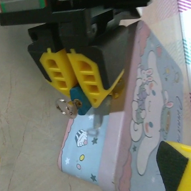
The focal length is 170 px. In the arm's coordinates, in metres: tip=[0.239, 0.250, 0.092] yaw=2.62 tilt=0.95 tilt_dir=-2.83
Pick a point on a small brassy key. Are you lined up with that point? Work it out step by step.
Small brassy key: pixel (74, 109)
Spot straight below the gripper: (14, 139)
Error right in the picture ≈ 0.024 m
Error up in the picture ≈ 0.026 m
Picture right, in the arm's axes = (cos(yaw), sin(yaw)) = (cos(2.62), sin(2.62)) = (-0.867, 0.498)
Picture up, in the arm's axes = (-sin(yaw), cos(yaw)) = (-0.498, -0.867)
Move = error right × picture right + error up × picture up = 0.024 × (-0.867, 0.498) + 0.026 × (-0.498, -0.867) = (-0.034, -0.011) m
Goal = tip + move = (0.239, 0.250) + (-0.034, -0.011) = (0.205, 0.239) m
Length of the move = √((-0.034)² + (-0.011)²) = 0.036 m
Lined up (within 0.02 m)? 0.036 ≥ 0.02, so no
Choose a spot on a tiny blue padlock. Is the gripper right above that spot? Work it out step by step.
Tiny blue padlock: pixel (78, 101)
Spot straight below the gripper: (14, 139)
Error right in the picture ≈ 0.030 m
Error up in the picture ≈ 0.032 m
Picture right, in the arm's axes = (cos(yaw), sin(yaw)) = (cos(2.62), sin(2.62)) = (-0.867, 0.498)
Picture up, in the arm's axes = (-sin(yaw), cos(yaw)) = (-0.498, -0.867)
Move = error right × picture right + error up × picture up = 0.030 × (-0.867, 0.498) + 0.032 × (-0.498, -0.867) = (-0.042, -0.013) m
Goal = tip + move = (0.239, 0.250) + (-0.042, -0.013) = (0.197, 0.237) m
Length of the move = √((-0.042)² + (-0.013)²) = 0.044 m
Lined up (within 0.02 m)? 0.044 ≥ 0.02, so no
